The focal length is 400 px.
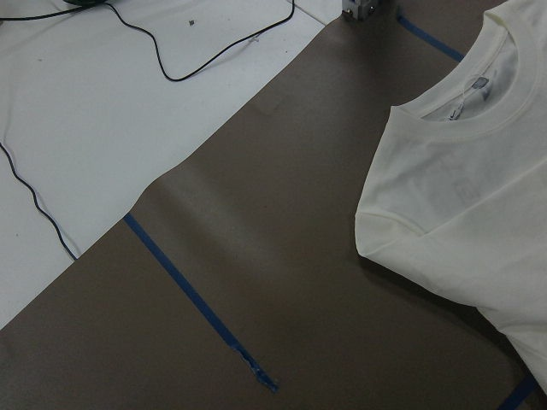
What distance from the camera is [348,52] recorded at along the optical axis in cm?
48.0

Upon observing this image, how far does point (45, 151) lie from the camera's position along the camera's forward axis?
0.655 m

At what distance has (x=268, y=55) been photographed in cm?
63.4

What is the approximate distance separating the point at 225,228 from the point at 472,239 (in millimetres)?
250

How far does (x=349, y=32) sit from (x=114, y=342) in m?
0.448

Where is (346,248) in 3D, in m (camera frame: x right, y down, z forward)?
(0.074, 0.042, 0.405)

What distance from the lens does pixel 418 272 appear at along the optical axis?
0.369m

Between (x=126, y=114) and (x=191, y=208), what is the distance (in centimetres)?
29.0

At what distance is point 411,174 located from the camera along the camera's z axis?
41.6cm

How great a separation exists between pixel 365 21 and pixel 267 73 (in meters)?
0.181

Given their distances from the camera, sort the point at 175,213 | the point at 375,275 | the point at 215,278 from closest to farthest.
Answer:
the point at 375,275 < the point at 215,278 < the point at 175,213

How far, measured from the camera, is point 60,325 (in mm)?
435

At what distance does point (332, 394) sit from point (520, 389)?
0.526 ft

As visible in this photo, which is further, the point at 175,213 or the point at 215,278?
the point at 175,213

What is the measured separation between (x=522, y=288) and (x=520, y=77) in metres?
0.229

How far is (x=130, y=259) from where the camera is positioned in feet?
1.459

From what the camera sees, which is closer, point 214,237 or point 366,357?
point 366,357

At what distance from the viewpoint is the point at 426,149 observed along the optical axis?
42.1 centimetres

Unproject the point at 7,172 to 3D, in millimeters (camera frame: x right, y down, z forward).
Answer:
(-442, -58, 656)

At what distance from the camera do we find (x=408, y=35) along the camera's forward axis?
473 mm

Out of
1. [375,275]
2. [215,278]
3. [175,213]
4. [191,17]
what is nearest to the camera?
[375,275]

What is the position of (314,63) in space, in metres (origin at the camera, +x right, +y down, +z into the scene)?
(0.050, -0.175, 0.484)

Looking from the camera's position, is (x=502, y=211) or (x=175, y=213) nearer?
(x=502, y=211)
